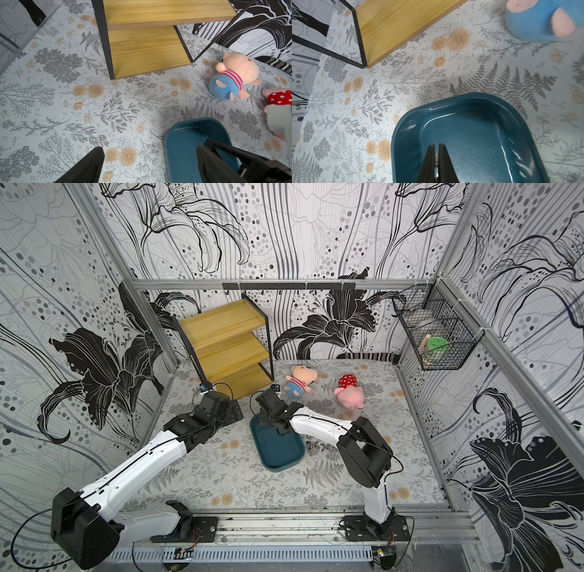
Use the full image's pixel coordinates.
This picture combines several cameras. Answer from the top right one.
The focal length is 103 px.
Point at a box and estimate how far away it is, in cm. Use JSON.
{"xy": [402, 126], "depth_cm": 15.1}
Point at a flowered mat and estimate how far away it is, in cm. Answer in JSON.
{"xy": [402, 79], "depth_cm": 23.7}
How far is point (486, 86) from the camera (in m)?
0.178
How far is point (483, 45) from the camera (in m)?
0.190
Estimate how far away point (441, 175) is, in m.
0.063
